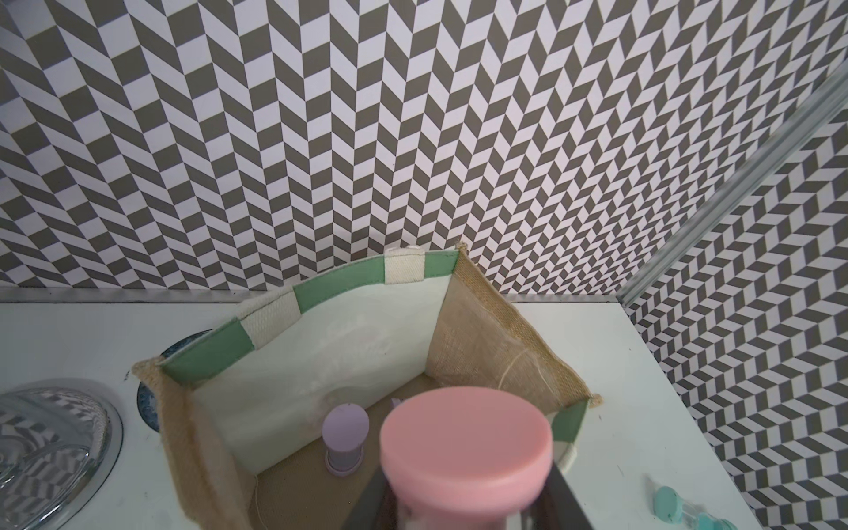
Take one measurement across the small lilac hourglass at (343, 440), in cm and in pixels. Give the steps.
Physical size ≈ 3.9 cm
Endpoints: (323, 440), (365, 440)
Size in pixels = 365 - 323 = 42 px
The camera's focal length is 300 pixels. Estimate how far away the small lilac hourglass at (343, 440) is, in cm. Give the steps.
Depth = focal length × physical size / size in pixels = 300 × 3.9 / 42 = 27.9 cm
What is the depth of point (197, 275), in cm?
43.6
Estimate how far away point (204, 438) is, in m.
0.187
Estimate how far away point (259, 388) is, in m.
0.245
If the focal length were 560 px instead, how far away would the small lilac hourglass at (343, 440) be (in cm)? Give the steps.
Depth = focal length × physical size / size in pixels = 560 × 3.9 / 42 = 52.0 cm
